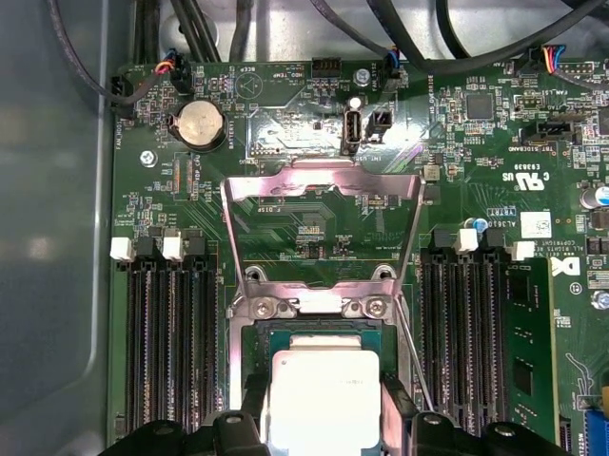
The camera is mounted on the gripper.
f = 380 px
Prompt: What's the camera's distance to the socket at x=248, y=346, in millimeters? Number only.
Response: 159

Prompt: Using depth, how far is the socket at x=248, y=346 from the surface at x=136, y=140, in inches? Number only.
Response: 4.1

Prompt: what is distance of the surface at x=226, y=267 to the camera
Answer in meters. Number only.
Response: 0.163

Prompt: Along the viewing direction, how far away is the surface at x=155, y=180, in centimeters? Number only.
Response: 16.6

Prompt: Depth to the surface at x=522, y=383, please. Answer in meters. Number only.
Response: 0.141

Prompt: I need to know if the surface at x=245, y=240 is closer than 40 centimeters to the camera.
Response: yes

